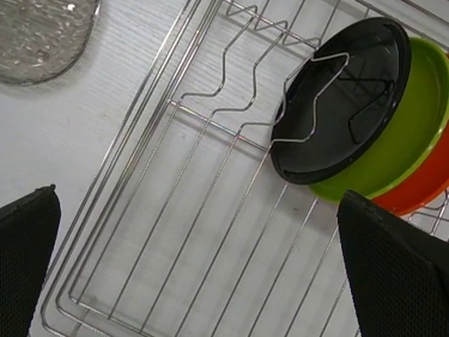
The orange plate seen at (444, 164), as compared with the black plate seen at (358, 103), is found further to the right in the image.
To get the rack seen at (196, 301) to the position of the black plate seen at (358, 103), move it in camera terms 126 mm right, 177 mm up and 83 mm back.
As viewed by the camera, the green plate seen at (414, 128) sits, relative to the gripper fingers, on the right.
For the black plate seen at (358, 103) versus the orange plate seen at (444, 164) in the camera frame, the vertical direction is up.
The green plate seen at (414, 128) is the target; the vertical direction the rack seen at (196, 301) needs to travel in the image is up.
